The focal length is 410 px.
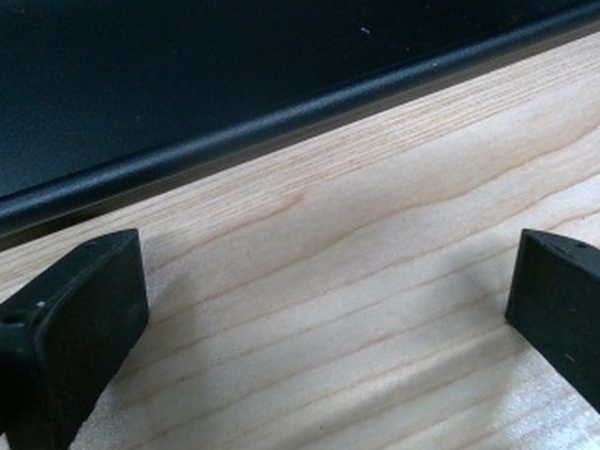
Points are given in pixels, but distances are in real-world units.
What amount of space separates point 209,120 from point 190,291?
0.250ft

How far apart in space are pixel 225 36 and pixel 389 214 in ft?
0.407

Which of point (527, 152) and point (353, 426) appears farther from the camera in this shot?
point (527, 152)

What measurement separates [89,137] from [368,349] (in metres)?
0.150

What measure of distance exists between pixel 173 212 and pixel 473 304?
13.1 centimetres

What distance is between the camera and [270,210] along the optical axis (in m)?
0.180

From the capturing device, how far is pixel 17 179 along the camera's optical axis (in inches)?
6.61

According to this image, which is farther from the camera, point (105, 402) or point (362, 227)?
point (362, 227)

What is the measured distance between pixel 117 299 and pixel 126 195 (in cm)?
10.1

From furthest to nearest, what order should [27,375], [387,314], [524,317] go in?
[387,314]
[524,317]
[27,375]

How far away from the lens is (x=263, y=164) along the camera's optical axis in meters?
0.191

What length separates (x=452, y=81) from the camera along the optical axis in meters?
0.210

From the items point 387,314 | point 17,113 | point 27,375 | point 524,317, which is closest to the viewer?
point 27,375

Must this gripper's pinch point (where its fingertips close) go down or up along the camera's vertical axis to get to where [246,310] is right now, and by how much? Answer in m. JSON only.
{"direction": "down", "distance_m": 0.026}

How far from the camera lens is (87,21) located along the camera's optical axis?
8.38 inches

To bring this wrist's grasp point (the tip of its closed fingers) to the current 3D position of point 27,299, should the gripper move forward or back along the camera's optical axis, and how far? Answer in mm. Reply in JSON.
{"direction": "back", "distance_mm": 42}

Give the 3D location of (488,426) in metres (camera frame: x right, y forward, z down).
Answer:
(0.066, 0.144, 0.071)

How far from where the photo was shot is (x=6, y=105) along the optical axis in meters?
0.186

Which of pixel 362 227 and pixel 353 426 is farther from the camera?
pixel 362 227

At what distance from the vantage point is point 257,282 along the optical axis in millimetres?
166

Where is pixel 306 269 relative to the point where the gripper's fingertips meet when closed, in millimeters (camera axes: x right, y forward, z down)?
(-3, 55, 11)

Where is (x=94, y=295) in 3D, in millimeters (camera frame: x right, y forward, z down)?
(-42, 82, 15)

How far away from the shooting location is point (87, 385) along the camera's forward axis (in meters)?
0.079

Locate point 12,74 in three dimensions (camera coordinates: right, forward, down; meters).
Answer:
(-0.143, 0.196, -0.075)

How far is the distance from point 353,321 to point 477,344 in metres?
0.047

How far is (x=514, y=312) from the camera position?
133 millimetres

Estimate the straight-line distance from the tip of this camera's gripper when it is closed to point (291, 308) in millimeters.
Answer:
54
